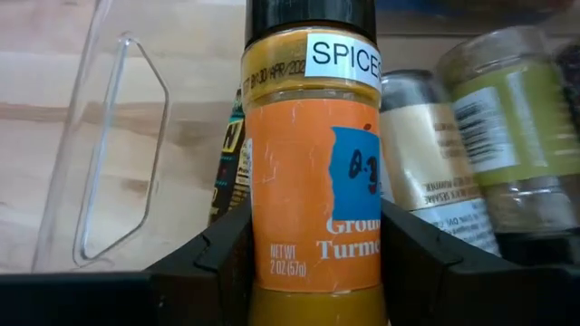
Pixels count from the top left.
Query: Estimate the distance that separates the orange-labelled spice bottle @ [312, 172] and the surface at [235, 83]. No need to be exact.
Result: As the crow flies, the orange-labelled spice bottle @ [312, 172] to the surface at [235, 83] is 139 mm.
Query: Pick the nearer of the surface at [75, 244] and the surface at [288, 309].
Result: Comparing the surface at [75, 244] and the surface at [288, 309], the smaller distance from the camera belongs to the surface at [288, 309].
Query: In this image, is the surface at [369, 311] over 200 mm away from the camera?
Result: no
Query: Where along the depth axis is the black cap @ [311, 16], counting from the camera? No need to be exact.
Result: From where the picture was taken, the black cap @ [311, 16] is about 82 mm away.
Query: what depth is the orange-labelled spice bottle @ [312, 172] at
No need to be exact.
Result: From where the picture was taken, the orange-labelled spice bottle @ [312, 172] is about 75 mm away.
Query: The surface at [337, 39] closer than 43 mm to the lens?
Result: no
